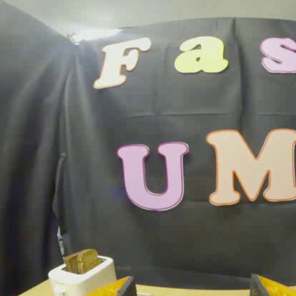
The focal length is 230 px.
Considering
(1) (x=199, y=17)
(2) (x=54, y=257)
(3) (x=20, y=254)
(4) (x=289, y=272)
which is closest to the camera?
(4) (x=289, y=272)

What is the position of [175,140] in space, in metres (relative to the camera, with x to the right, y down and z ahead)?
(0.107, -0.037, 0.935)

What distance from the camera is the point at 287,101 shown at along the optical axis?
831 millimetres

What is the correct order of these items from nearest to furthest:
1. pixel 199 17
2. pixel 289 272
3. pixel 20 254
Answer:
pixel 289 272
pixel 20 254
pixel 199 17

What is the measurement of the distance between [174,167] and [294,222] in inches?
20.89

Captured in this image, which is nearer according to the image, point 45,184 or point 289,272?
point 289,272

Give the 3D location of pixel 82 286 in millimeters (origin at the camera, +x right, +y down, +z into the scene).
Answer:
(-188, 377, 474)

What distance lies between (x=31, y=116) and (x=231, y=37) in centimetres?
101.4

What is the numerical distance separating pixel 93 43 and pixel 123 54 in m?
0.263

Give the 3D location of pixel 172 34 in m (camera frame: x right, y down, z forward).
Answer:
(0.089, -0.685, 1.088)

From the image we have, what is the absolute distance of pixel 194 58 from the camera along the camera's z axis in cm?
100.7

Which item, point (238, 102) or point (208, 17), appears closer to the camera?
point (238, 102)

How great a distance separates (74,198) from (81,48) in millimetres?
964

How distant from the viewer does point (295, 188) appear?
0.739 m

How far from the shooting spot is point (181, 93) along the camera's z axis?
97.7 cm

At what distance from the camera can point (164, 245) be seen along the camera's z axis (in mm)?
855

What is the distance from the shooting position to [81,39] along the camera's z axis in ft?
4.157

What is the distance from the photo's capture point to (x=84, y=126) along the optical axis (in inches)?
42.65

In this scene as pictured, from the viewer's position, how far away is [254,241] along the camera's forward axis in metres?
0.741

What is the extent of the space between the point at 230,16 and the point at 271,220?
3.899ft

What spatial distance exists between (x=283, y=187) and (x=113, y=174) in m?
0.696

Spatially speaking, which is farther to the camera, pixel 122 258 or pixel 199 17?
pixel 199 17

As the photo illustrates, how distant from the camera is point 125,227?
3.028 ft
